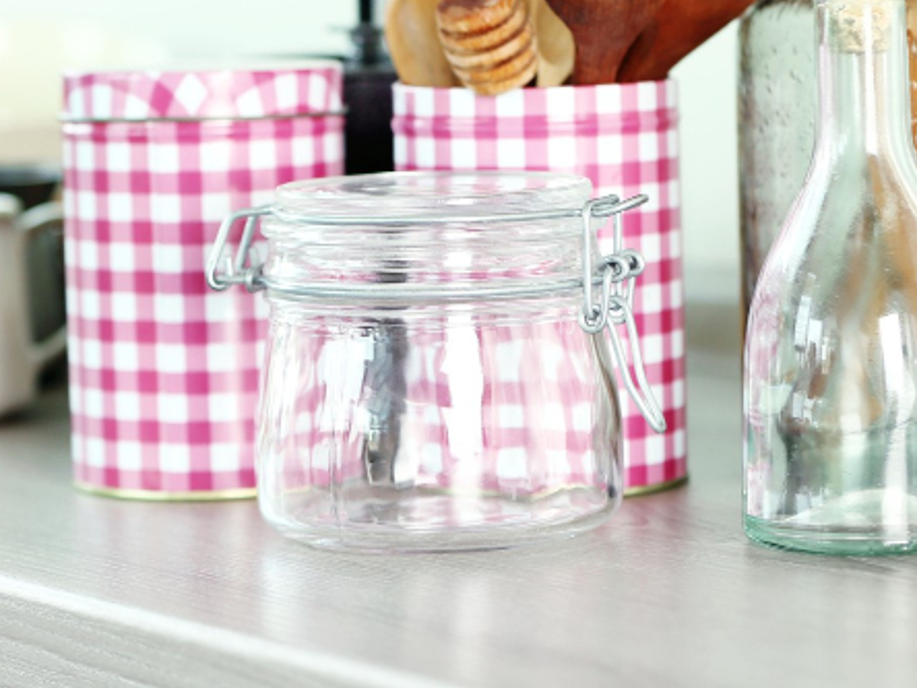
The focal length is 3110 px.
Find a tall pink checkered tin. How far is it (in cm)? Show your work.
Position in the image: (160, 263)
Edge pixels: (139, 494), (209, 69)
Size in pixels = √((209 − 139)² + (494 − 69)²) = 431 px
Physical size ≈ 15.4 cm
Depth = focal length × physical size / size in pixels = 3110 × 15.4 / 431 = 111.1 cm
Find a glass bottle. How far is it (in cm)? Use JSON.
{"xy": [870, 313], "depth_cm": 97.3}
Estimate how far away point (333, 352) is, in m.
1.013
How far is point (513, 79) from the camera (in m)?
1.061
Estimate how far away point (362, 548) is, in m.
1.008
